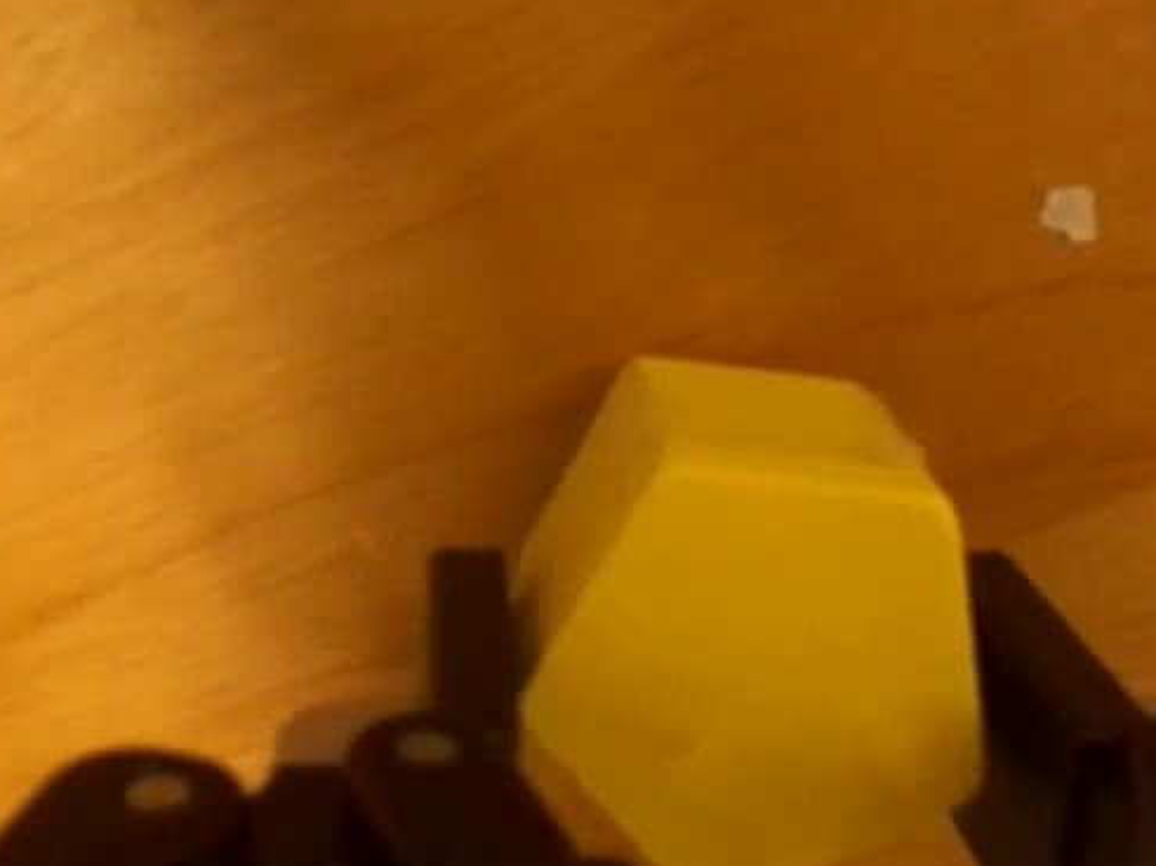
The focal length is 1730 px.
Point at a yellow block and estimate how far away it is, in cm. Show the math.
Location: (745, 584)
Opposite edges: (537, 648), (966, 604)
Size in pixels = √((966 − 537)² + (648 − 604)²) = 431 px
Real size ≈ 3.5 cm
Distance from the camera = focal length × real size / size in pixels = 1730 × 3.5 / 431 = 14.0 cm
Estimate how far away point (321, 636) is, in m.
0.192
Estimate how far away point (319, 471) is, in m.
0.187
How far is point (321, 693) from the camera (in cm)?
19.4
